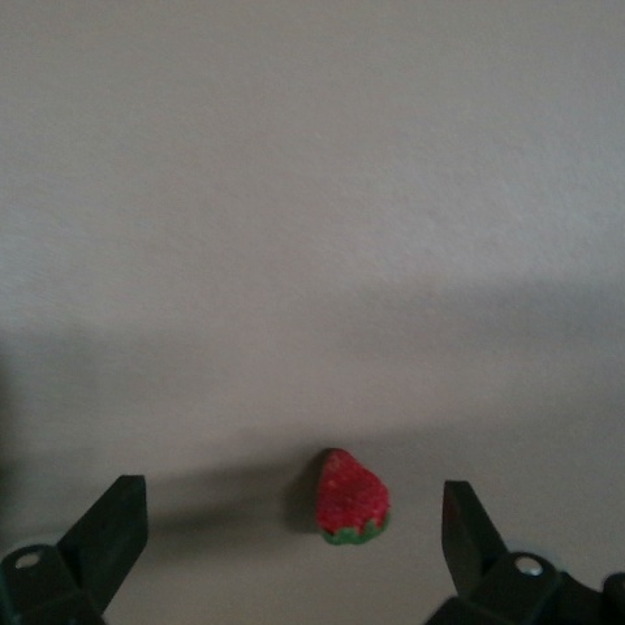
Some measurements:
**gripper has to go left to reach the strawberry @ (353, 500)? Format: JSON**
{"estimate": false}

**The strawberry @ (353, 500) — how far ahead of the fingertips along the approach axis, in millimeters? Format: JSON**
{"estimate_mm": 28}

